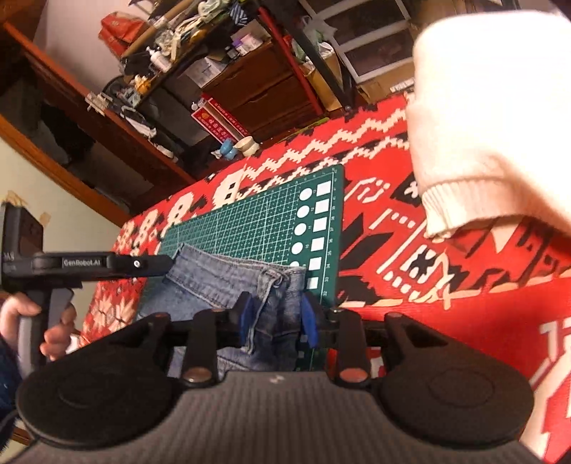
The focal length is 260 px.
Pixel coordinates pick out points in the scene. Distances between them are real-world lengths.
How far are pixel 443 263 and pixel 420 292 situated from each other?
0.86 inches

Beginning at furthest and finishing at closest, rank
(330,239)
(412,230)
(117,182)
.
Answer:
1. (117,182)
2. (330,239)
3. (412,230)

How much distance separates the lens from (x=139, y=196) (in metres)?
2.717

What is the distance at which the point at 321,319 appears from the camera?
9.4 centimetres

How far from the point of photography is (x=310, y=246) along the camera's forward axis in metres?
0.203

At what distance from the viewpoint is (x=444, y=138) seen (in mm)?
113

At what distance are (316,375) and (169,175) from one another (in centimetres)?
213.4

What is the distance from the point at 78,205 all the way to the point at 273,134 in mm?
1206

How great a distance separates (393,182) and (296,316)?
0.396ft

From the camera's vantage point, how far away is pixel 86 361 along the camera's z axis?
0.049m

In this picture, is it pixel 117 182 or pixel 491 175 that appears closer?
pixel 491 175

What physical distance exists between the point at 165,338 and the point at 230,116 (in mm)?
1702

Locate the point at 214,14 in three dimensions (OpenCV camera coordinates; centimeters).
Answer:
(-27.7, -100.1, 87.9)

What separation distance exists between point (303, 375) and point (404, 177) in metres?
0.171

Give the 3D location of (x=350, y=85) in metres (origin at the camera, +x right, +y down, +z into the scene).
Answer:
(0.381, -0.747, 1.153)

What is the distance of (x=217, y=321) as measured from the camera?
0.090 meters

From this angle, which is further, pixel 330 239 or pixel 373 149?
pixel 373 149

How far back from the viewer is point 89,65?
143.4 centimetres

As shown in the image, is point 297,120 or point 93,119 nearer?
point 297,120

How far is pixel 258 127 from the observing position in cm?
146.1

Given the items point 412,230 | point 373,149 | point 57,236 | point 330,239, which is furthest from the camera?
point 57,236

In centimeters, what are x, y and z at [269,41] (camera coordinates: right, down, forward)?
(-2.6, -87.8, 98.9)

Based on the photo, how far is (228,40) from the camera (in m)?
1.136
